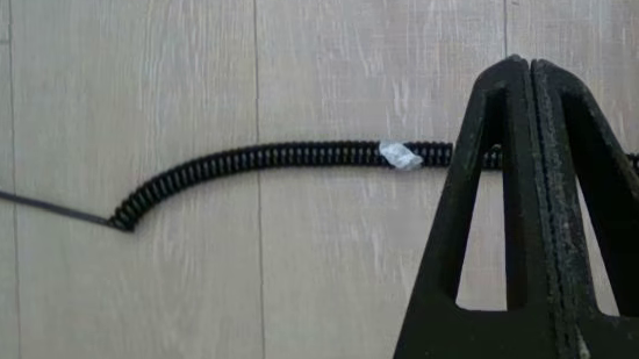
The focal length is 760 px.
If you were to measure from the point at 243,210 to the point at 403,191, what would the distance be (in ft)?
0.446

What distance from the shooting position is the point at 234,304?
2.232ft

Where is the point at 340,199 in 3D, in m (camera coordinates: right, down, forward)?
(0.017, 0.016, 0.654)

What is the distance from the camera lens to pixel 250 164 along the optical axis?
2.152ft

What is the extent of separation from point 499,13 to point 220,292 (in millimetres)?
331

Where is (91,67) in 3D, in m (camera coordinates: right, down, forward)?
(-0.190, -0.095, 0.682)

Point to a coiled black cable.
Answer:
(278, 162)

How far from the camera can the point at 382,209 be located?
64.8 centimetres

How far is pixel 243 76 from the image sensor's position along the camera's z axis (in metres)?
0.659

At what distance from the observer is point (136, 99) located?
2.224 ft

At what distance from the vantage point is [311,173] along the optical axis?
2.151 ft

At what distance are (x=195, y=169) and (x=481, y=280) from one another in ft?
0.837

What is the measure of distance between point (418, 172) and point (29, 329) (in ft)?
1.175

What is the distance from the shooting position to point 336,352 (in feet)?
2.189

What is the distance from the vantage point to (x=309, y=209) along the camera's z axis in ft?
2.164
